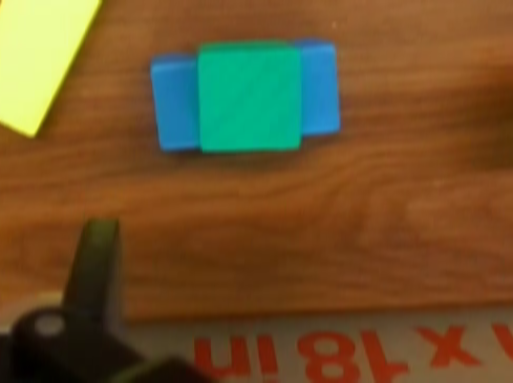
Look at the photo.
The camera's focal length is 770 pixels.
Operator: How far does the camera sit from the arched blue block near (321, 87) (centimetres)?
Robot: About 24.9cm
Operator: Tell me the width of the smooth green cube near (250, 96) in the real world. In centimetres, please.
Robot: About 2.9cm
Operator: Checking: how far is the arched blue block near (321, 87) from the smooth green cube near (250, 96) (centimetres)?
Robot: About 3.5cm
